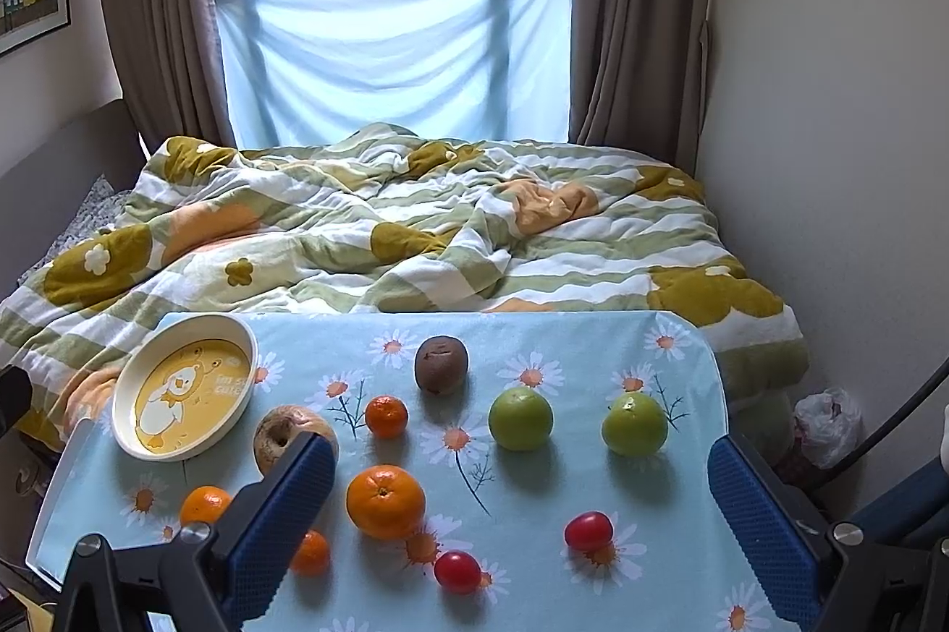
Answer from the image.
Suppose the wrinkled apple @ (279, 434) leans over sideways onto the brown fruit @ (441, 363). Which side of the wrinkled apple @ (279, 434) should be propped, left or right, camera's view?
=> right
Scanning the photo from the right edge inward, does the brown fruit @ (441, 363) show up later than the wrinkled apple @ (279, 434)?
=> no
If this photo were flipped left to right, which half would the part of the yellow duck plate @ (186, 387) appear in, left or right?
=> right
